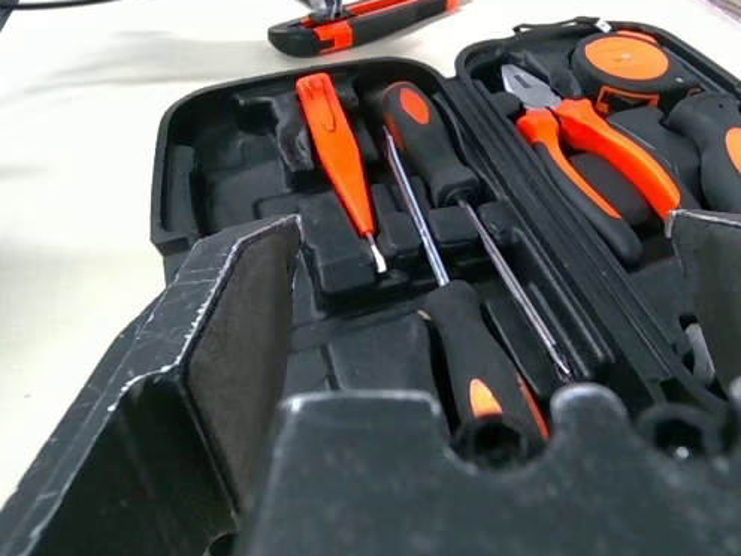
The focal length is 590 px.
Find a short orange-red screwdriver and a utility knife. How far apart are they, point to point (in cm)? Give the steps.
Short orange-red screwdriver: at (335, 153), depth ≈ 26.8 cm
Utility knife: at (366, 17), depth ≈ 39.2 cm
Offset in the image plane ≈ 10.4 cm
Depth offset = 39.2 − 26.8 = 12.4 cm
Total distance = √(offset in the image plane² + depth offset²) = √(10.4² + 12.4²) = 16.2 cm
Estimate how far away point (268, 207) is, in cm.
27.1
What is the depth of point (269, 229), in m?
0.087
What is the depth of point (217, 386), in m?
0.063
